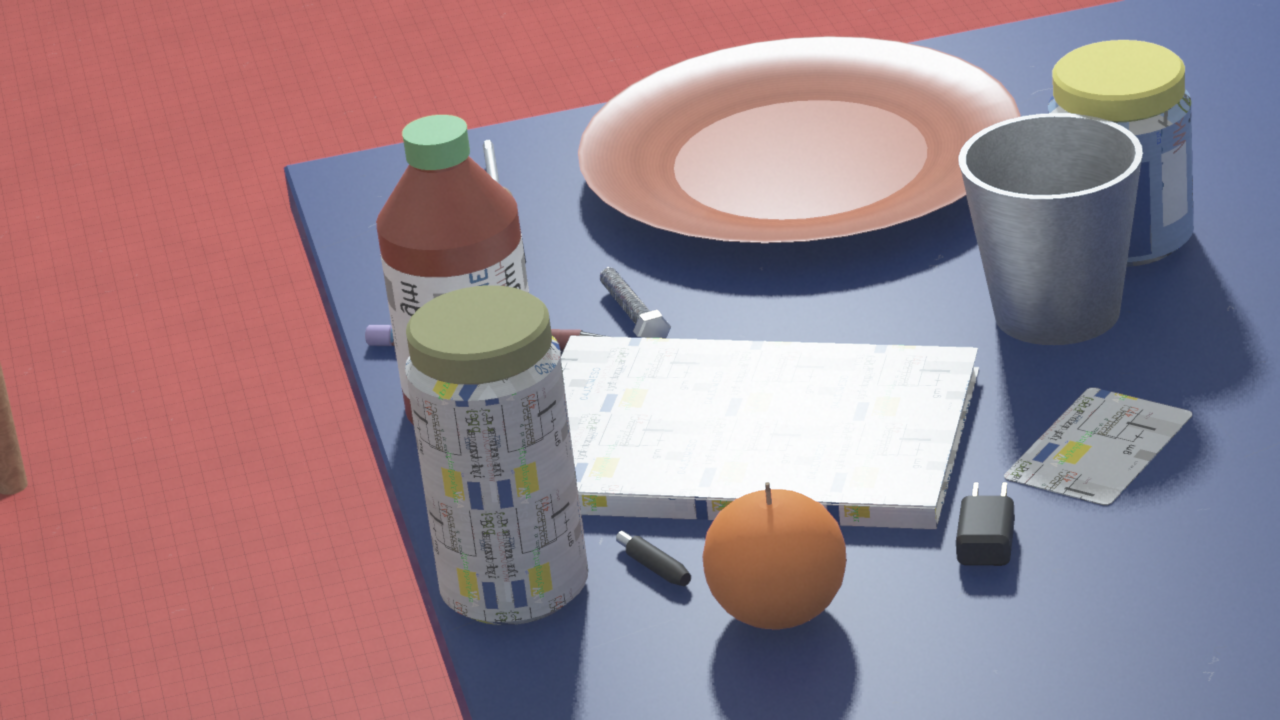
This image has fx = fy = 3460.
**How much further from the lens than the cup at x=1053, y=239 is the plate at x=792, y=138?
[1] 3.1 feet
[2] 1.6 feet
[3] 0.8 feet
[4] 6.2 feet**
[3]

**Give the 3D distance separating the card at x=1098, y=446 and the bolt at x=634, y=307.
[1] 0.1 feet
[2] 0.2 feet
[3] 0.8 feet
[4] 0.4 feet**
[3]

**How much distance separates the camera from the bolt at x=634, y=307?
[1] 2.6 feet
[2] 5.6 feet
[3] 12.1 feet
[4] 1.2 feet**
[2]

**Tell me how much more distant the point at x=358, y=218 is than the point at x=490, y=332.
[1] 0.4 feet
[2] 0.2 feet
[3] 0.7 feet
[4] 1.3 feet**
[4]

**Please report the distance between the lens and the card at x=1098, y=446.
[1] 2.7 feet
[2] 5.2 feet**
[2]

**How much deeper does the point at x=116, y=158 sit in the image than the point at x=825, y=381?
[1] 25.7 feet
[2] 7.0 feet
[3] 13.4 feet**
[2]

